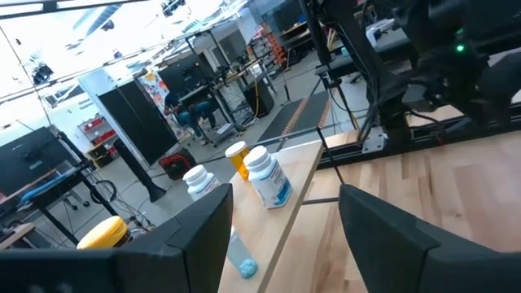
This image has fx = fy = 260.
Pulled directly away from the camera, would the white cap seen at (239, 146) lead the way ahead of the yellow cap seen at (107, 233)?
Yes.
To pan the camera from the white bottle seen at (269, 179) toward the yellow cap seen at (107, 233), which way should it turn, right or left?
Left.
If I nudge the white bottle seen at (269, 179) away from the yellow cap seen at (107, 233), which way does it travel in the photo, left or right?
Right.
